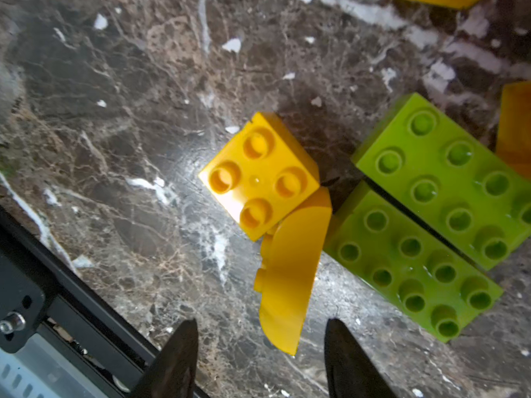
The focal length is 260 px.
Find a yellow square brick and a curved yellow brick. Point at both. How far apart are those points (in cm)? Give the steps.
Yellow square brick: at (260, 177), depth: about 9.1 cm
Curved yellow brick: at (291, 245), depth: about 10.2 cm
Offset in the image plane: about 2.7 cm
Depth offset = 10.2 - 9.1 = 1.1 cm
Straight-line distance = sqrt(offset in the image plane^2 + depth offset^2) = sqrt(2.7^2 + 1.1^2) = 2.9 cm
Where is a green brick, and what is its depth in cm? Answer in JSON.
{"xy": [485, 208], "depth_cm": 9.6}
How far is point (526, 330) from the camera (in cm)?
12.1
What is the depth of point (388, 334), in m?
0.14
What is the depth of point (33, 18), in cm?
13.7
